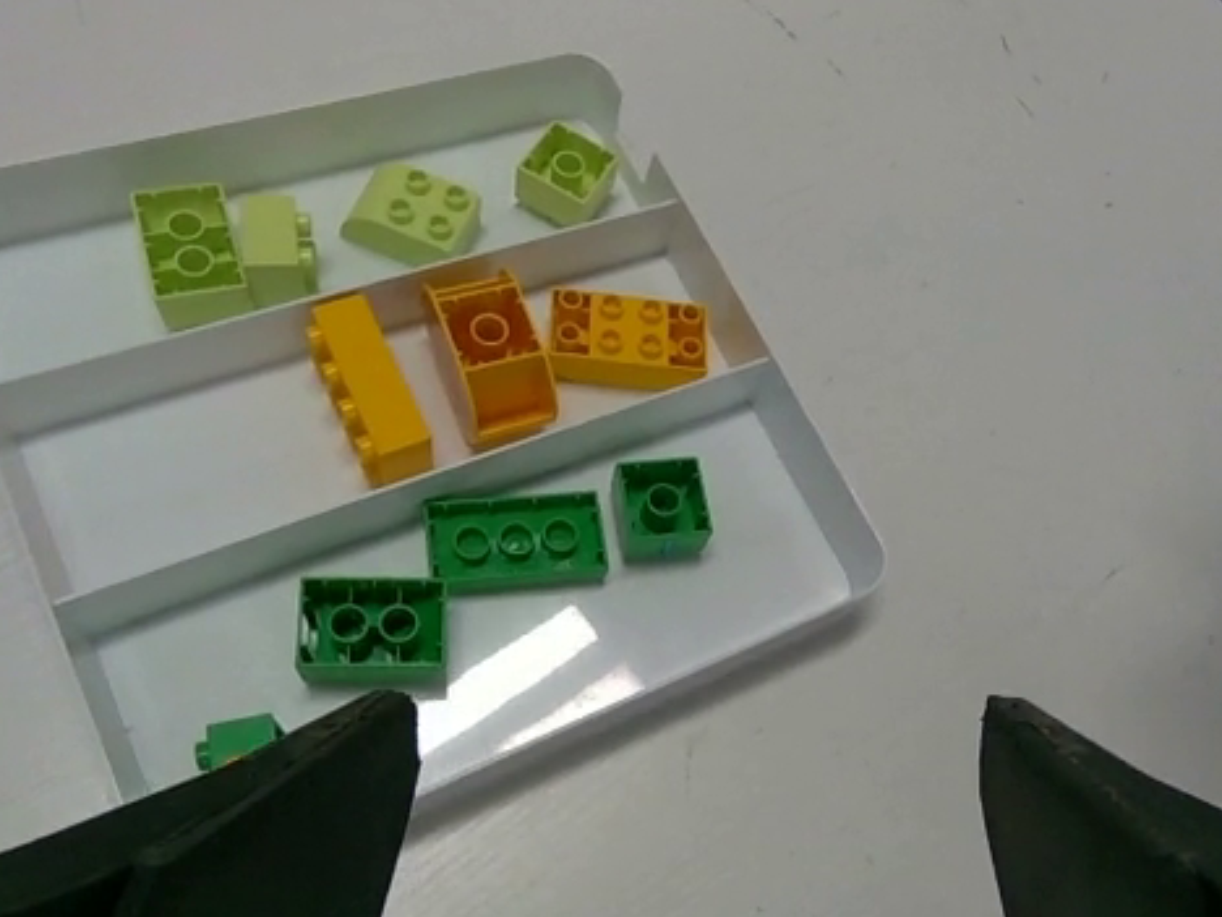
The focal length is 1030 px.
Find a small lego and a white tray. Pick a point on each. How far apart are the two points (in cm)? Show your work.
Small lego: at (659, 500), depth ~ 38.8 cm
White tray: at (184, 476), depth ~ 36.4 cm
Gap in the image plane ~ 16.8 cm
Depth gap = 38.8 - 36.4 = 2.4 cm
Distance = sqrt(gap in the image plane**2 + depth gap**2) = sqrt(16.8**2 + 2.4**2) = 17.0 cm
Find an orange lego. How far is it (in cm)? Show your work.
Location: (484, 338)
Edge pixels: (469, 283), (518, 437)
Apparent size = sqrt((518 - 469)**2 + (437 - 283)**2) = 162 px
Actual size ~ 5.7 cm
Distance from the camera = focal length * actual size / apparent size = 1030 * 5.7 / 162 = 36.2 cm
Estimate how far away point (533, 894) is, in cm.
34.6
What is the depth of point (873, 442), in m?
0.44
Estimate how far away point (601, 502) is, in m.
0.40
